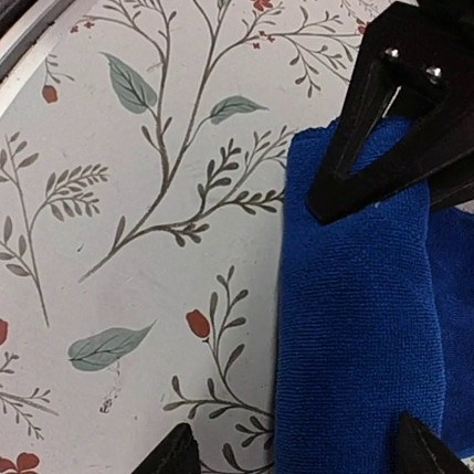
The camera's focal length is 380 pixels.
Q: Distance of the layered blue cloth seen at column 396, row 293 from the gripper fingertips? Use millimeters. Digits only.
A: 51
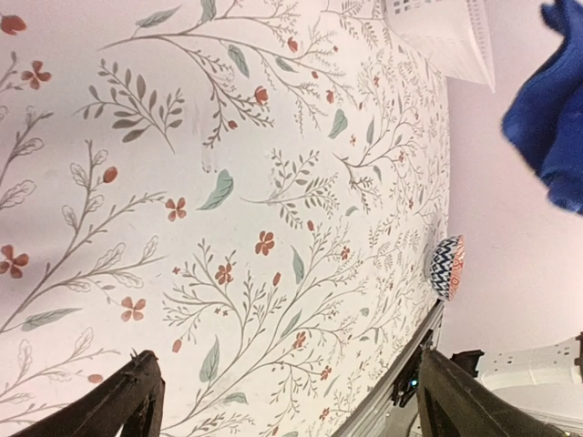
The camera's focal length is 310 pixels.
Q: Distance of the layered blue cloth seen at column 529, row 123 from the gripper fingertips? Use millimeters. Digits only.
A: 173
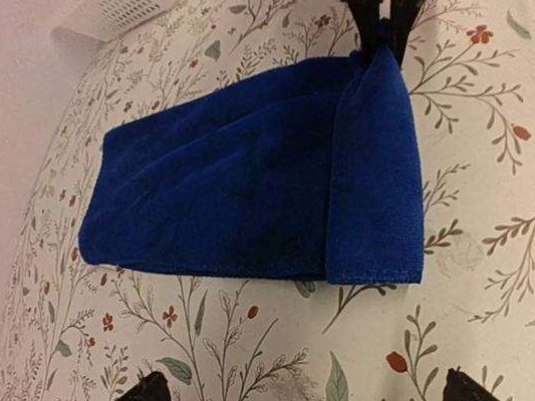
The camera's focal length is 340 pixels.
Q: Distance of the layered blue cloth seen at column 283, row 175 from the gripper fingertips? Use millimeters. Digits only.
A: 135
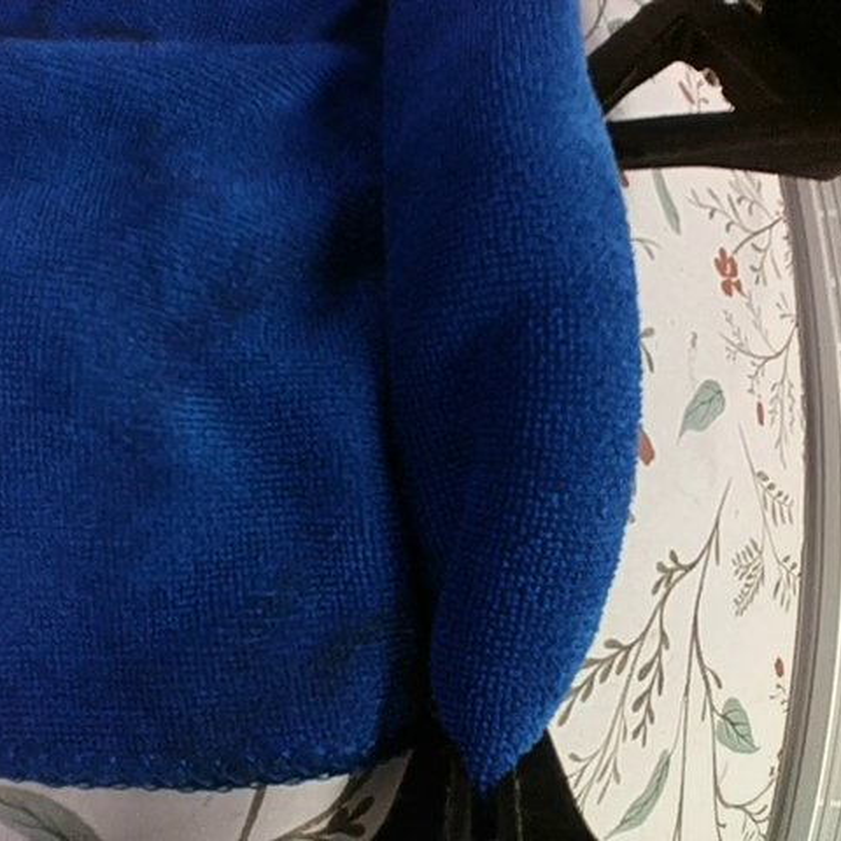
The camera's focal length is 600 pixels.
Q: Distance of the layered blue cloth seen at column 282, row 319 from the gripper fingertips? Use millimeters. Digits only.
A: 72
